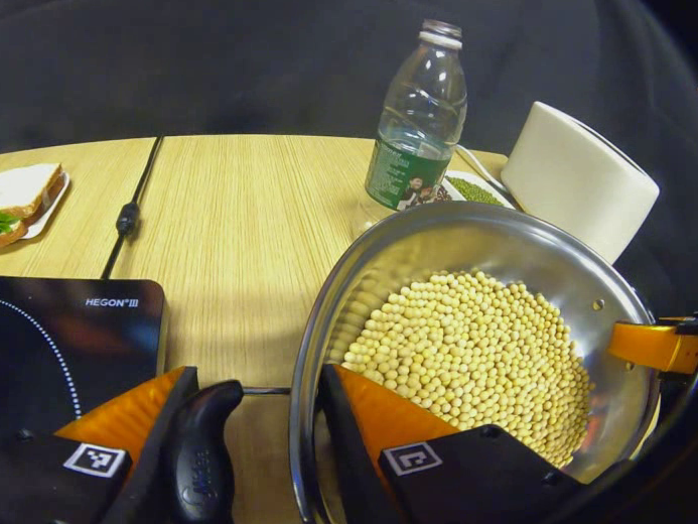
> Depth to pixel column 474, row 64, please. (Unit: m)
0.411 m
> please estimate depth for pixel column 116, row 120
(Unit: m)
0.338 m
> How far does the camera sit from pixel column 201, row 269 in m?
0.236 m
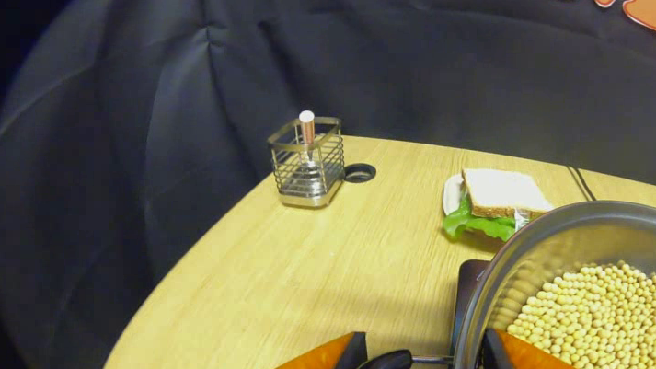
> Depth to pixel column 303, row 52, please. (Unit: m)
0.560 m
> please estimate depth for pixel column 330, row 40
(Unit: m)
0.519 m
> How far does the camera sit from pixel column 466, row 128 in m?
0.499 m
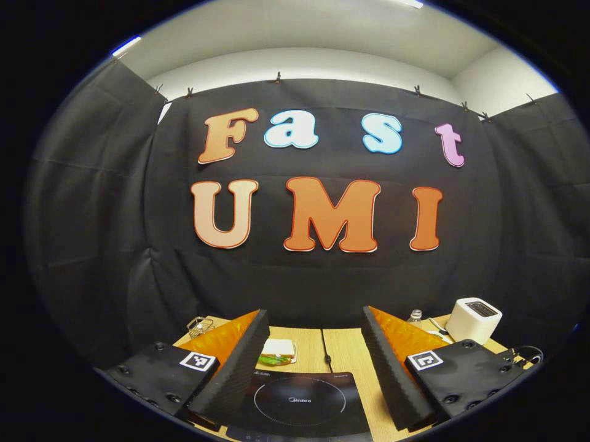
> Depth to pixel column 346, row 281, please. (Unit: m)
0.672 m
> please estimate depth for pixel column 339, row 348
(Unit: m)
0.528 m
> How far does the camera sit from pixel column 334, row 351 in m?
0.513 m
